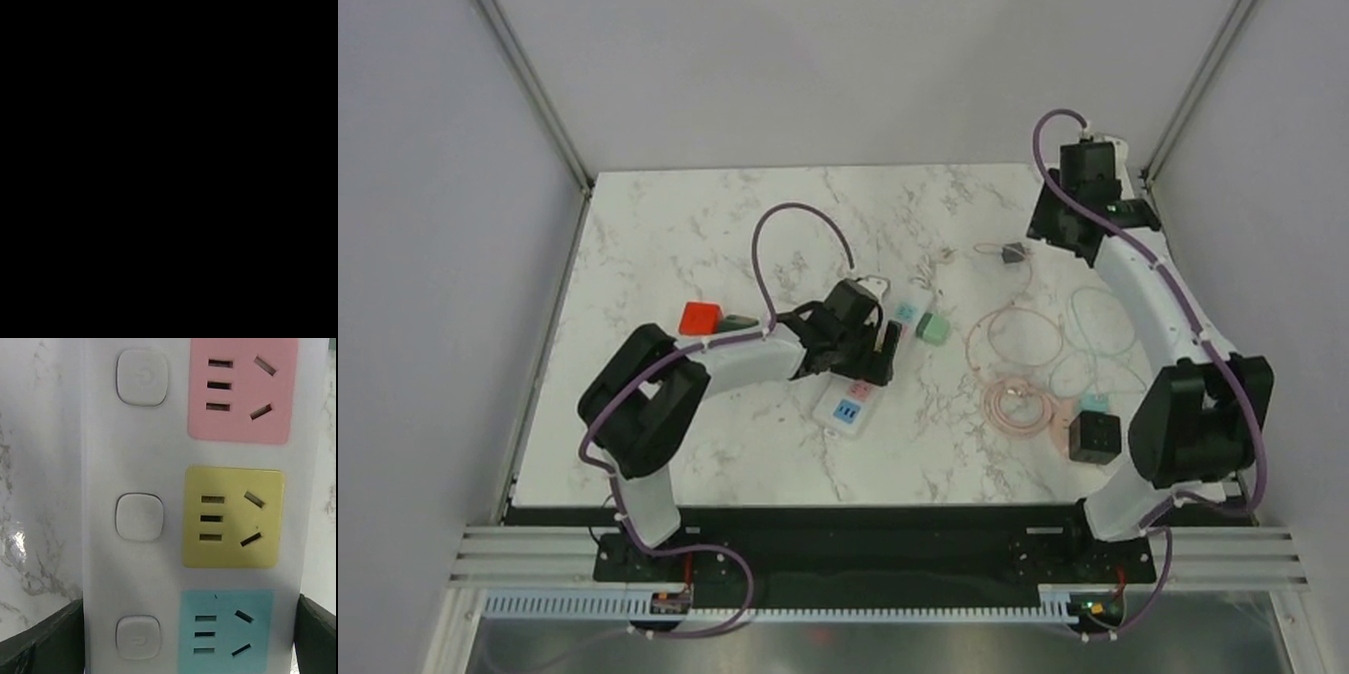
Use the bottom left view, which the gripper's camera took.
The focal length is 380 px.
To be in line with the long white power strip at (201, 522), the fingertips should slide 3 millimeters to the right.
